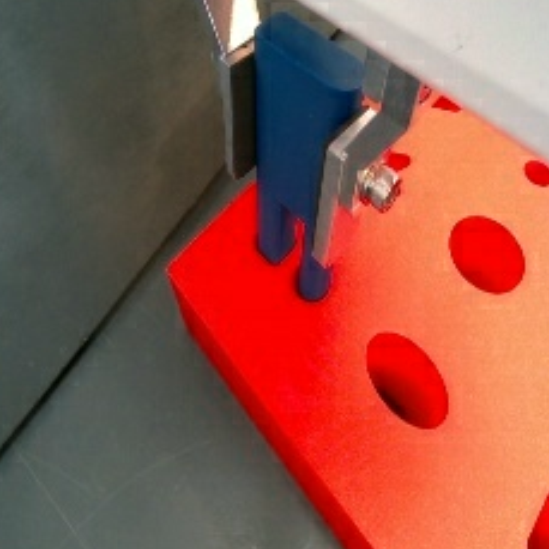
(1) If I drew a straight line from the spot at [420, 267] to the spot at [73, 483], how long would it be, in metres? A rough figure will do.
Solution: Around 0.20 m.
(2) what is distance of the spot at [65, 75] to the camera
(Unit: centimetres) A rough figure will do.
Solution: Around 21 cm.
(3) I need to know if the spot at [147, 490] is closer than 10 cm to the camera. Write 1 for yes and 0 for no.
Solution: 0
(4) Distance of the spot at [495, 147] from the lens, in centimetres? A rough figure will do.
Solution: Around 22 cm.
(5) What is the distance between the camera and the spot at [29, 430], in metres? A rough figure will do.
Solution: Around 0.20 m.
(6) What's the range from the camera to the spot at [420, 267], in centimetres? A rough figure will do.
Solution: Around 19 cm.
